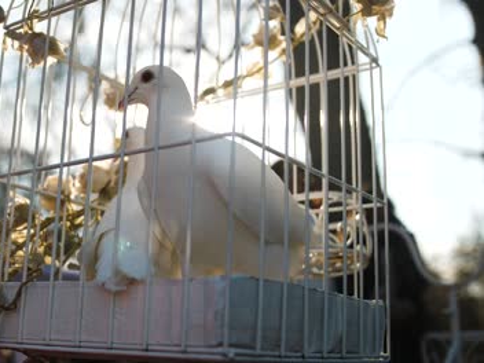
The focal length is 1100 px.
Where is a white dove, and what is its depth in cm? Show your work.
Pixel: (213, 190)
Edges: (131, 83), (282, 278)
Size in pixels = √((282 - 131)² + (278 - 83)²) = 247 px
Actual size ≈ 27.5 cm
Distance = focal length × actual size / size in pixels = 1100 × 27.5 / 247 = 122.5 cm
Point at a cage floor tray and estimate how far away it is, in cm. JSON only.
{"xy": [200, 315], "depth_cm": 109.5}
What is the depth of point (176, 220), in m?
1.229
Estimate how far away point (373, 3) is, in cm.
137.6
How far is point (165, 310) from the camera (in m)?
1.128
